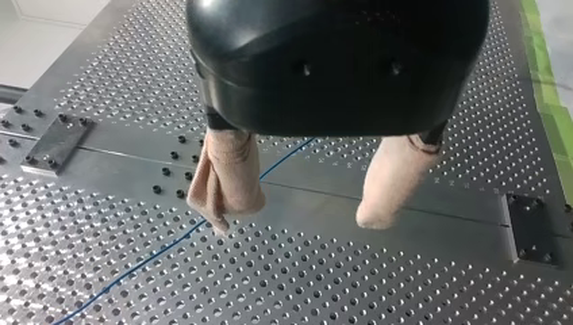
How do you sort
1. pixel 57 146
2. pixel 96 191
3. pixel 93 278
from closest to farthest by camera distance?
pixel 93 278 < pixel 96 191 < pixel 57 146

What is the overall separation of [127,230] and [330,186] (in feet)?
0.840

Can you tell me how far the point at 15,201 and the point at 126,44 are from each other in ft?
1.104

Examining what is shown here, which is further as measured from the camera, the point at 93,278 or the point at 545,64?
the point at 545,64

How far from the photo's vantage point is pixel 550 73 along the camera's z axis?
2.419ft

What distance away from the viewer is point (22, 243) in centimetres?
46.2

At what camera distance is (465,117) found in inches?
25.50

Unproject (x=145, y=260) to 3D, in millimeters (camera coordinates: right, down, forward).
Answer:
(-162, 95, 457)

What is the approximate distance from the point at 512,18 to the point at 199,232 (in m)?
0.781

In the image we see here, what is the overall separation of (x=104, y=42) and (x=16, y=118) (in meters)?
0.206

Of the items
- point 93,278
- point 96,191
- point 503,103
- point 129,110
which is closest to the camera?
point 93,278

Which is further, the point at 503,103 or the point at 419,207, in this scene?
the point at 503,103

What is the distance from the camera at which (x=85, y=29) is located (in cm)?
72.8

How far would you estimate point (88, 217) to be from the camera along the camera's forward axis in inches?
19.40

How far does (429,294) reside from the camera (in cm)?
45.7

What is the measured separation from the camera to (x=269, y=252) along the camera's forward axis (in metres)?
0.481

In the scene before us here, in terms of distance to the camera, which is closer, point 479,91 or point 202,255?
point 202,255

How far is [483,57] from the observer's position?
0.755m

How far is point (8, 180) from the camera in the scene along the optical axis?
51.4cm

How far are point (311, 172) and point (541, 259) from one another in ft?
0.971

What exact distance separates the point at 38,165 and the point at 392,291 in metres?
0.463

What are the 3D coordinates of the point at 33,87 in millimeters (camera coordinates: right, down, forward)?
(-391, -133, 624)

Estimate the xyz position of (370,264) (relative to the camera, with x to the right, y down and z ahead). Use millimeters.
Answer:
(92, 103, 474)
